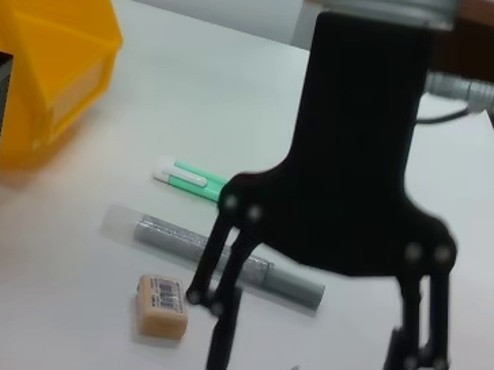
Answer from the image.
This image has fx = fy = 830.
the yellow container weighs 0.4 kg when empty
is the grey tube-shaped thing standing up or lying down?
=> lying down
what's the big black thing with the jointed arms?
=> it's a robot gripper.
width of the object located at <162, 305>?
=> 1.0 inches.
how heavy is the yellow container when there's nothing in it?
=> it weighs 0.4 kg empty.
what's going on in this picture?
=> a black robot gripper is over a white surface with a grey tube, a slim green and white item, a small tan block with a barcode, and part of a yellow bin.
